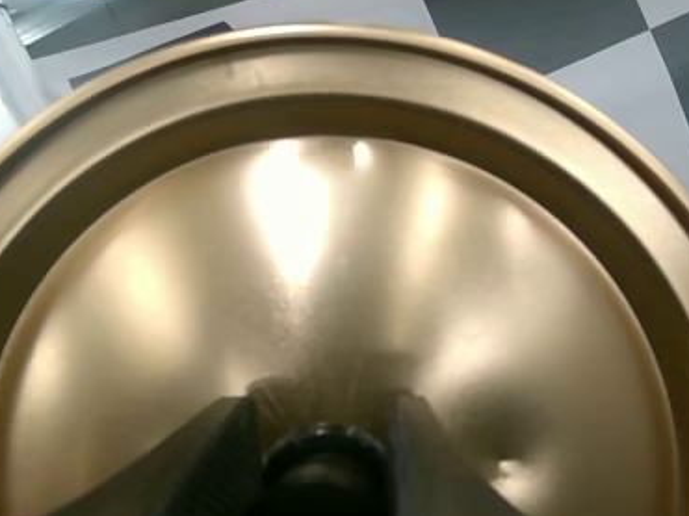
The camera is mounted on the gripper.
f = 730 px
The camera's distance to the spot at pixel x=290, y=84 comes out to 0.143m.
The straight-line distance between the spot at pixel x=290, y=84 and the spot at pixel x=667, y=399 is 0.098m.
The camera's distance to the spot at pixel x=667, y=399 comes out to 0.139m.
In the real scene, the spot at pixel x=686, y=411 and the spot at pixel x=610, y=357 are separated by 0.018m, point to point.
